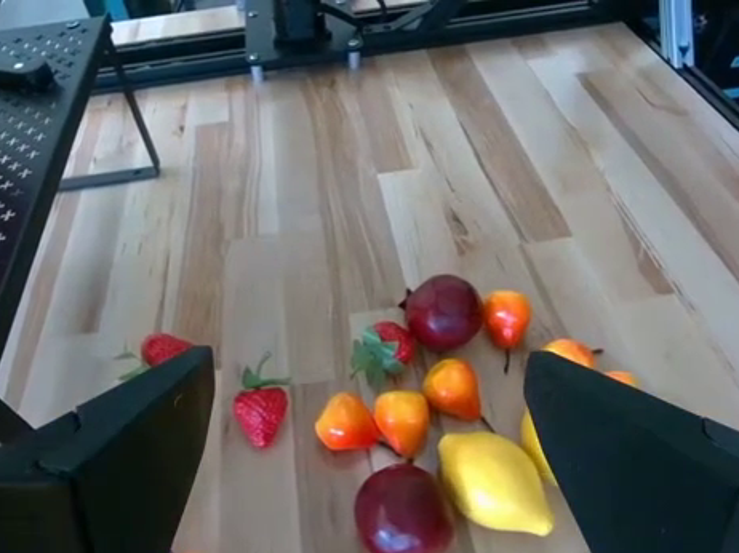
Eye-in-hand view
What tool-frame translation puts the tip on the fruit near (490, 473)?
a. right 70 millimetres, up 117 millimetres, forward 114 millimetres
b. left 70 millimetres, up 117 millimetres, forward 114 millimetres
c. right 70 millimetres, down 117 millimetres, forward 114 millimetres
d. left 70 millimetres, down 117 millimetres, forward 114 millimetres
c

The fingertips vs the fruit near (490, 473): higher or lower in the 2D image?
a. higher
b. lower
a

